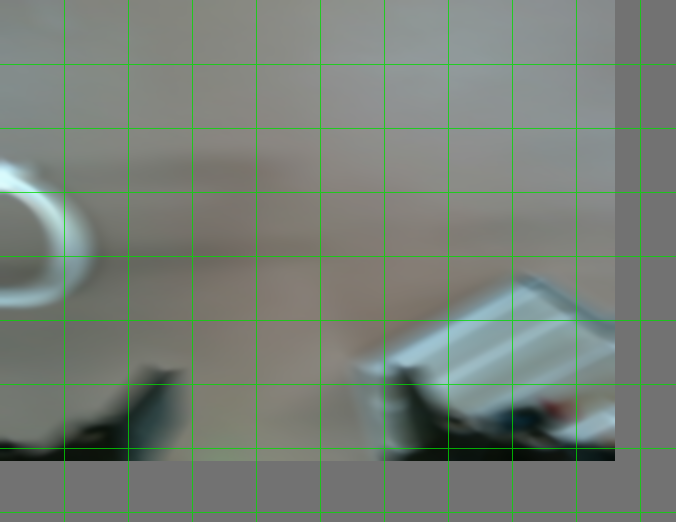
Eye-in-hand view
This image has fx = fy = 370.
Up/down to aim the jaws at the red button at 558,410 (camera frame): Down.
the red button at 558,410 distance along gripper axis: 196 mm.
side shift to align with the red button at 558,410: Right by 259 mm.
